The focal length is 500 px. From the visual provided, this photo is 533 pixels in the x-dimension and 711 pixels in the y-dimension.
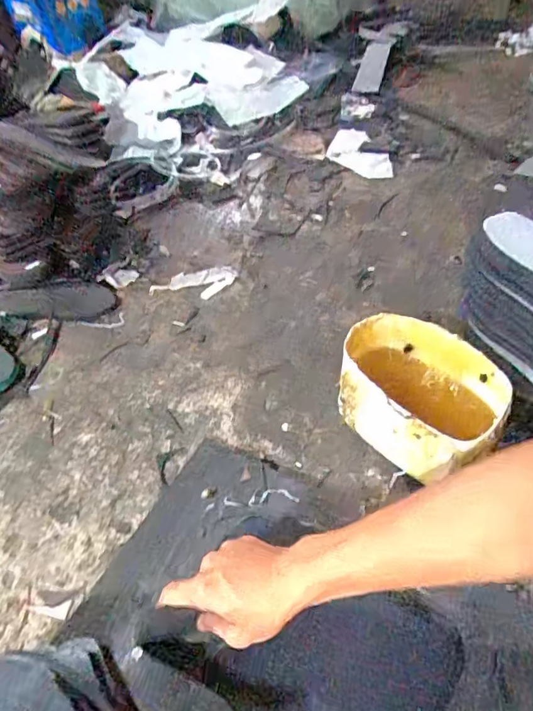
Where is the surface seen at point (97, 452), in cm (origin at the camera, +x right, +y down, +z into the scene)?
(-22.7, 13.0, 67.3)

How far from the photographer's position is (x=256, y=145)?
1187 millimetres

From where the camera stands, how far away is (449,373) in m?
0.612

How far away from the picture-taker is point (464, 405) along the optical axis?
589 mm

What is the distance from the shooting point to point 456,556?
350 mm

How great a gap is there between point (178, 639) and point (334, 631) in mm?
161

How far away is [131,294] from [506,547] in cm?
72.3

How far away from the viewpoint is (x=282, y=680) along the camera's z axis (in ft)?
1.606

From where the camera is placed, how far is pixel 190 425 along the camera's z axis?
698 mm

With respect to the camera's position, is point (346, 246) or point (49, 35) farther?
point (49, 35)

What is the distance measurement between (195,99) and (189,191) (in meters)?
0.313

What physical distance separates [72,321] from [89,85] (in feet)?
2.653

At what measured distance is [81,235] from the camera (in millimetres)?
912

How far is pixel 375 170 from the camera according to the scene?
111.3cm

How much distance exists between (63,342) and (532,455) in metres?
0.704

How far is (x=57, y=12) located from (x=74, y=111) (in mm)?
542

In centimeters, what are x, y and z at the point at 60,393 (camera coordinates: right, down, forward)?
(-30.5, 5.6, 74.3)

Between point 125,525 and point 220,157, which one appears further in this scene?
point 220,157

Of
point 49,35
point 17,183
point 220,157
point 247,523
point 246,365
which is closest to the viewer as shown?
point 247,523

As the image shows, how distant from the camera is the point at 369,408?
577 millimetres

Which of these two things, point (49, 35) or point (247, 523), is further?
point (49, 35)

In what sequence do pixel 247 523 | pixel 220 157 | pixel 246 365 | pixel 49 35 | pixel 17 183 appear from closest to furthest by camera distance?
pixel 247 523
pixel 246 365
pixel 17 183
pixel 220 157
pixel 49 35

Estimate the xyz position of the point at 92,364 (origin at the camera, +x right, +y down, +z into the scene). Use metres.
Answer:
(-0.271, 0.014, 0.779)
